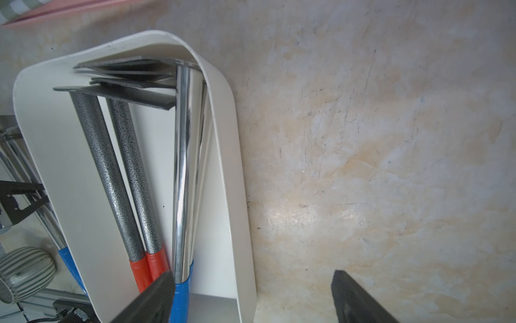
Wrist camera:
Q: Up-down offset from the TCP line to the pink tray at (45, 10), per the wrist camera?
A: up by 161 mm
Q: Is the pink tray left or right of the robot hand?
A: left
Q: How far forward until the jaws are level with the pink tray?
A: 253 mm
